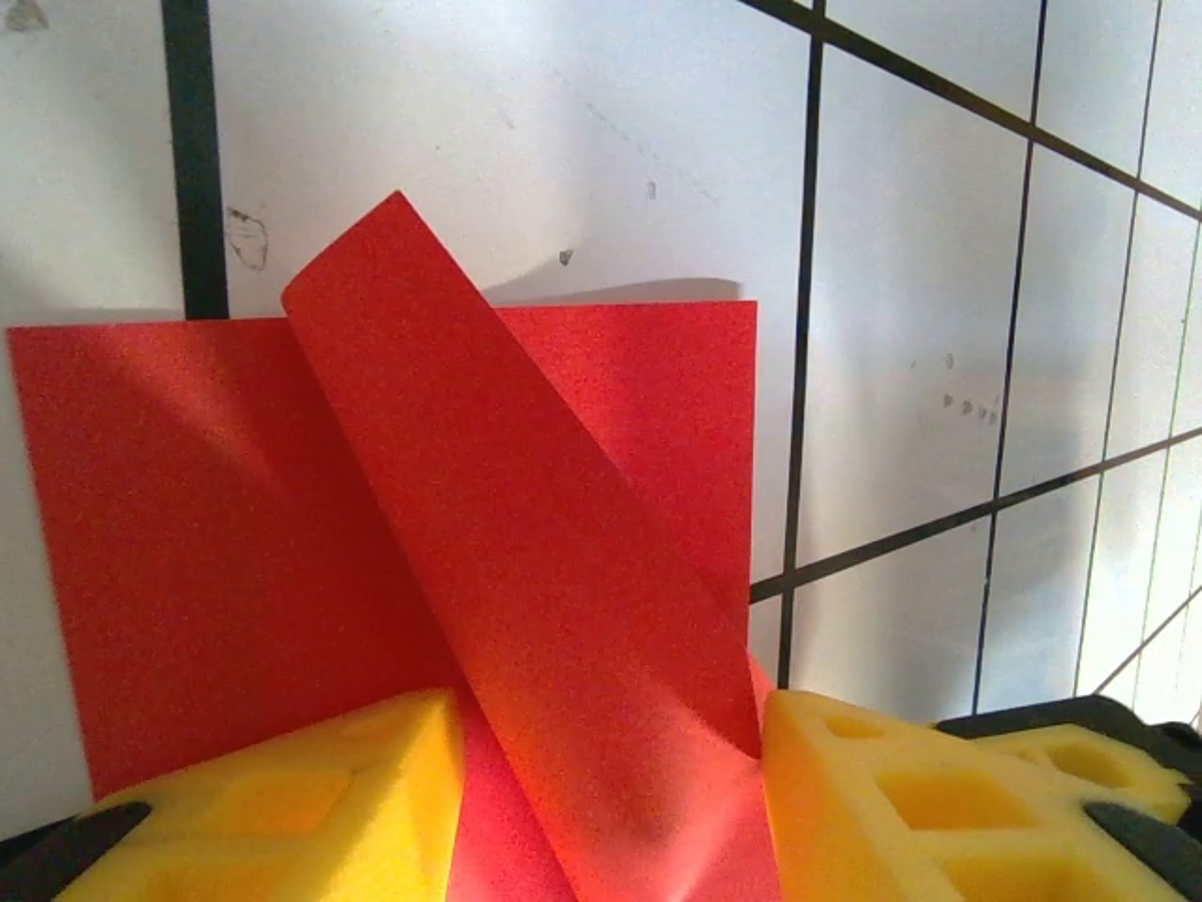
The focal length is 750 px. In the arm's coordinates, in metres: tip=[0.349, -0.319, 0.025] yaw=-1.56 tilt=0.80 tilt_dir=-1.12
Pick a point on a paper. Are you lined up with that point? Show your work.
Paper: pixel (509, 566)
Spot straight below the gripper: (608, 725)
Error right in the picture ≈ -0.016 m
Error up in the picture ≈ 0.025 m
Picture right, in the arm's axes = (cos(yaw), sin(yaw)) = (cos(-1.56), sin(-1.56)) = (0.011, -1.000)
Picture up, in the arm's axes = (-sin(yaw), cos(yaw)) = (1.000, 0.011)
Move = error right * picture right + error up * picture up = -0.016 * (0.011, -1.000) + 0.025 * (1.000, 0.011) = (0.025, 0.016) m
New position = tip + move = (0.349, -0.319) + (0.025, 0.016) = (0.374, -0.303) m
Length of the move = sqrt(0.025^2 + 0.016^2) = 0.030 m
Lined up (within 0.02 m)? 0.030 >= 0.02, so no
